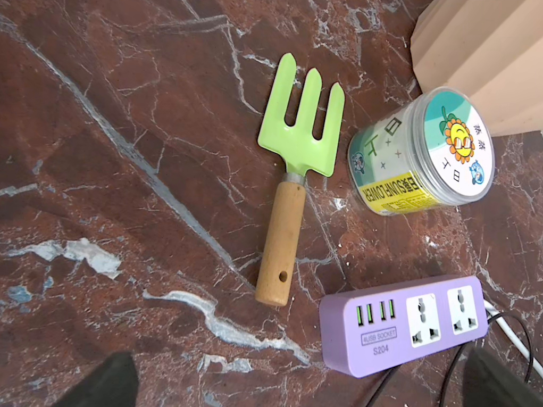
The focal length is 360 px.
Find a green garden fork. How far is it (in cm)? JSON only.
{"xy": [306, 155], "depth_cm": 29.1}
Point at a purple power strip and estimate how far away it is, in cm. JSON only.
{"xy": [388, 325], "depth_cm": 26.6}
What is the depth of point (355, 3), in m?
0.373
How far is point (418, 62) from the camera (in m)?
0.379
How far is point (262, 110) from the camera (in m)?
0.287
